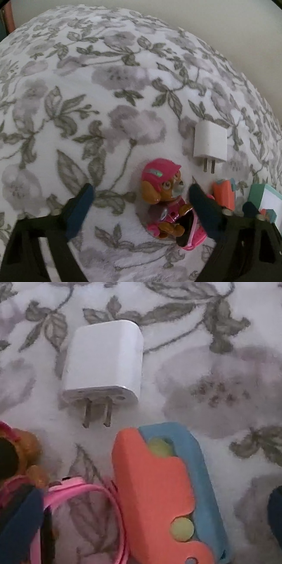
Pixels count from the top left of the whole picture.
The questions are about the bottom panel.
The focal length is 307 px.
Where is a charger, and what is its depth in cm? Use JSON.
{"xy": [105, 369], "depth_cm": 15.3}
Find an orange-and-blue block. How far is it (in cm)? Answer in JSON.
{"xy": [172, 499], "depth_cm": 12.1}
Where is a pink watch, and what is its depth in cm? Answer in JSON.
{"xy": [75, 541], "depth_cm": 14.3}
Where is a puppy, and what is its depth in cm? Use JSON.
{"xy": [26, 449], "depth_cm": 15.9}
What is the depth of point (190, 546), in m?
0.112
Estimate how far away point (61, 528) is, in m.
0.148
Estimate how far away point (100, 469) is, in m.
0.158
